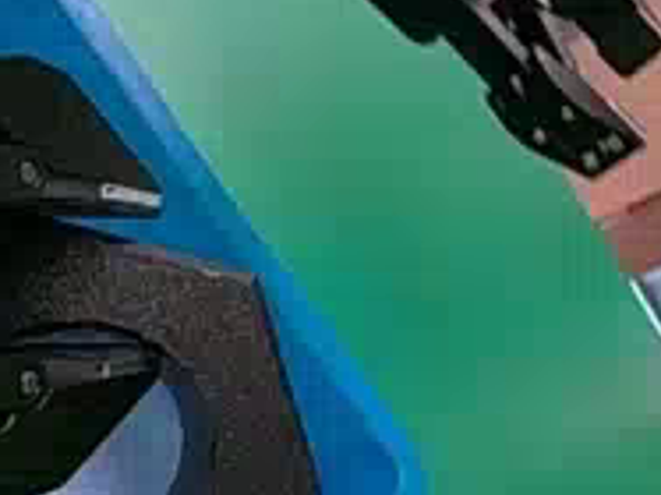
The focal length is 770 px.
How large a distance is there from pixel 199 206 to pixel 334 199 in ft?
0.945

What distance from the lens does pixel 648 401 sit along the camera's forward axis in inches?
37.23

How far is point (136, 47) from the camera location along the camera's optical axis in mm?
545

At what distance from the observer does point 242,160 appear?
575 mm

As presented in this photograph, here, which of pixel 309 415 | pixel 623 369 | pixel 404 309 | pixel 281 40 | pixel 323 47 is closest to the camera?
pixel 309 415

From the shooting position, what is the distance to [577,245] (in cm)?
101.9

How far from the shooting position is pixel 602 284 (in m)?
1.016

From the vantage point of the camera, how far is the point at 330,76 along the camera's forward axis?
2.350ft

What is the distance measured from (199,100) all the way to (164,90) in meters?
0.028

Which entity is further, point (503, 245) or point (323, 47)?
point (503, 245)

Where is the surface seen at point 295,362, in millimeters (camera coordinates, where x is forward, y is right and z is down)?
(374, -16, 56)

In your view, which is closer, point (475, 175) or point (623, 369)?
point (475, 175)

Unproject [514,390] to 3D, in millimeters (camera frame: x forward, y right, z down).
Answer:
(706, 174, 136)

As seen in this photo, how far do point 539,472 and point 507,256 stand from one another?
253mm

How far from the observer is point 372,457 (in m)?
0.385

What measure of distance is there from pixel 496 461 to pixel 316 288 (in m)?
0.223

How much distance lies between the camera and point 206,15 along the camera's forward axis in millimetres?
617

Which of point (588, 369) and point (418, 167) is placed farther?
point (588, 369)

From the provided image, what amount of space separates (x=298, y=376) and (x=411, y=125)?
46.8 centimetres

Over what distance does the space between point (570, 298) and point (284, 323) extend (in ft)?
2.077

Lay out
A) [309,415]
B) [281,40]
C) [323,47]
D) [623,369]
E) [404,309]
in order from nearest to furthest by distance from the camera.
[309,415]
[404,309]
[281,40]
[323,47]
[623,369]

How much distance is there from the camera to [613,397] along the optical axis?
865 millimetres

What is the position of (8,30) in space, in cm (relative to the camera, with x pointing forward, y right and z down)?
(36.2, -13.6, -9.4)
